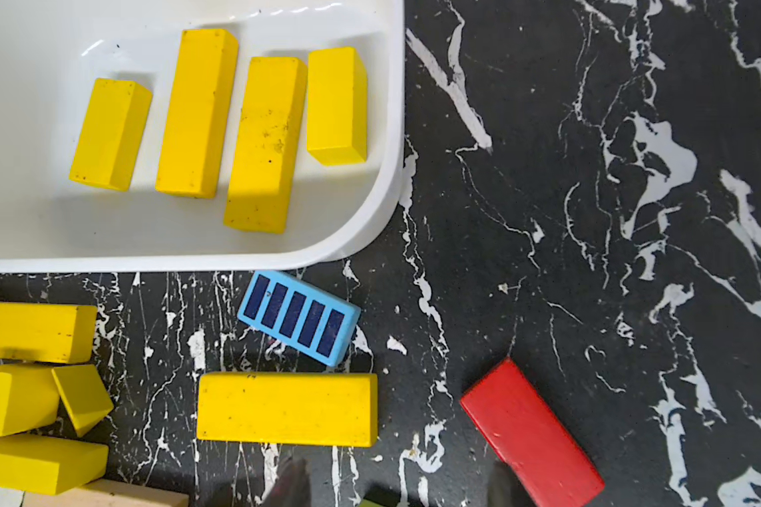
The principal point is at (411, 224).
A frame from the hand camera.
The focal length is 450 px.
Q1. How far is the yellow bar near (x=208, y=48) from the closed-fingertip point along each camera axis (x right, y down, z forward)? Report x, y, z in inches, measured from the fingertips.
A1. (-4.3, -5.8, 6.3)

